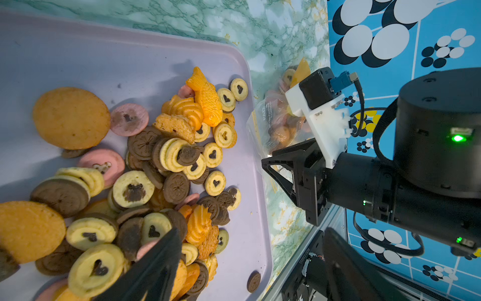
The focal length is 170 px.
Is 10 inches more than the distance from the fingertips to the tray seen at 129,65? yes
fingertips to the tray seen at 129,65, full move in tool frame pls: left: 4.5 inches, up: 3.0 inches and forward: 4.4 inches
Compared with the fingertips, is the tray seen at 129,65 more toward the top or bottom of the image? top
